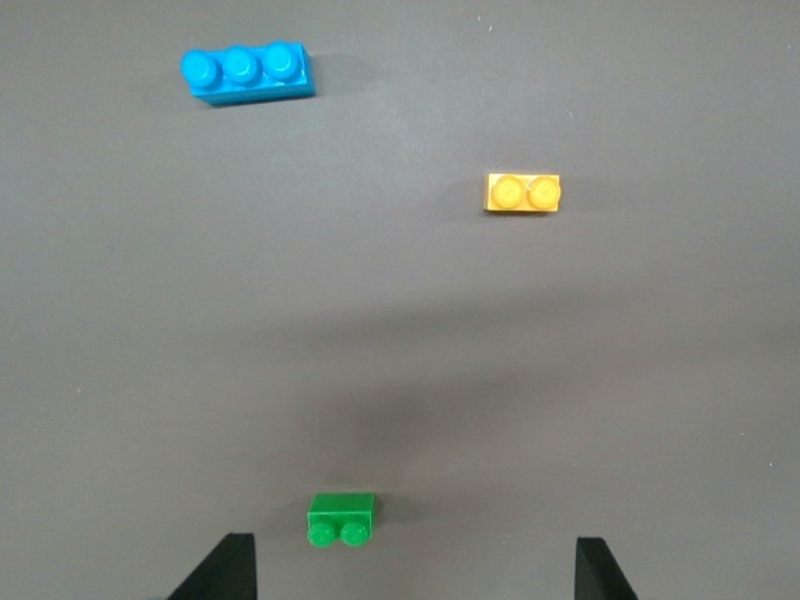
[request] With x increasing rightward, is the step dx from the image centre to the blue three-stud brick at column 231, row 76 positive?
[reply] no
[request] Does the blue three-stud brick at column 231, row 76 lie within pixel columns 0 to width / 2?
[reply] yes
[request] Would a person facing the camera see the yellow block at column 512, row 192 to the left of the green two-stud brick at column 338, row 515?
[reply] yes
